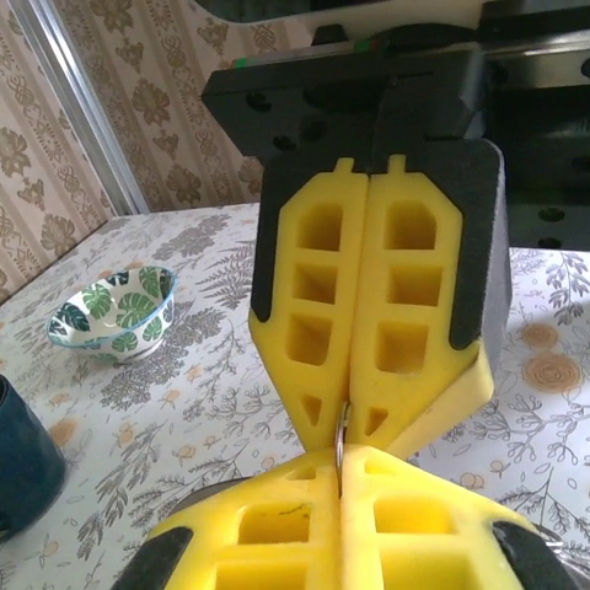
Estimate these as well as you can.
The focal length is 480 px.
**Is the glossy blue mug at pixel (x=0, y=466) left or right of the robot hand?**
left

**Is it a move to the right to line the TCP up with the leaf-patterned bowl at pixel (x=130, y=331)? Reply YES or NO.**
NO

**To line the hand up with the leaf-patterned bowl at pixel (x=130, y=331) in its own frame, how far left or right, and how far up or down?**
17.7 centimetres left and 13.4 centimetres down

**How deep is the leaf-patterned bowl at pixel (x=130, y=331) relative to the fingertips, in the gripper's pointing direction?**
28.5 centimetres

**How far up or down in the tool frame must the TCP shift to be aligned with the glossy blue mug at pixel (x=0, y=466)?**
15.6 centimetres down

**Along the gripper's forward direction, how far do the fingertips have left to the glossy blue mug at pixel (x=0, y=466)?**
15.2 centimetres

